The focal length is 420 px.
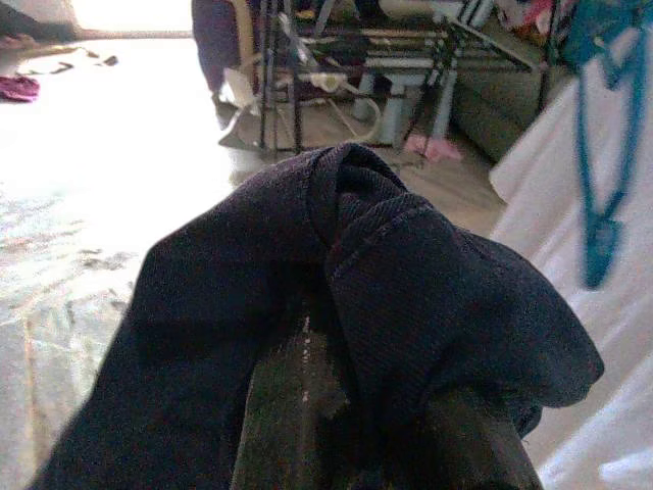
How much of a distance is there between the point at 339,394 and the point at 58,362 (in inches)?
39.64

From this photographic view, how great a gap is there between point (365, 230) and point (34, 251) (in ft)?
4.20

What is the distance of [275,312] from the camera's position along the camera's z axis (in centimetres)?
8.5

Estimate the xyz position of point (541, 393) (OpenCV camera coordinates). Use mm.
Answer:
(37, 26, 72)

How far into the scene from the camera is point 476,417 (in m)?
0.05

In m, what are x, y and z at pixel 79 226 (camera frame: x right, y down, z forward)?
(-0.710, -0.050, 1.170)

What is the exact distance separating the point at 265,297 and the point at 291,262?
11mm

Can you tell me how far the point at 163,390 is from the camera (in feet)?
0.30

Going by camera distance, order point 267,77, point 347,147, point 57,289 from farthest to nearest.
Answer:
point 267,77, point 57,289, point 347,147

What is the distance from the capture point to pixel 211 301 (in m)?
0.09

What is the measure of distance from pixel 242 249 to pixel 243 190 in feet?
0.04

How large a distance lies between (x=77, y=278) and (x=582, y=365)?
3.820 ft

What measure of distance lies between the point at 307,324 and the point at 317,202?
2.1cm

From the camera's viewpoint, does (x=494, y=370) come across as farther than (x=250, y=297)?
No

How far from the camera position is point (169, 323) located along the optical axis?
0.289 feet

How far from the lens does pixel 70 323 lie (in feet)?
3.05

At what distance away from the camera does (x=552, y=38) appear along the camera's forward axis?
0.87 m

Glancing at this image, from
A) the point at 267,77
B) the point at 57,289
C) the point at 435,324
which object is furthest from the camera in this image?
the point at 267,77

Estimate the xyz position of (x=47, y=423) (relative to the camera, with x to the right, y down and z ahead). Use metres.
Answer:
(-0.527, 0.335, 0.773)

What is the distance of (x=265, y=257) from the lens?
0.261 feet

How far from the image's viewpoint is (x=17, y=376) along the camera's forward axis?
32.73 inches

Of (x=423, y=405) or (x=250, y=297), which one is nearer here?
(x=423, y=405)

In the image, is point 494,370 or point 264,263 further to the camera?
point 264,263
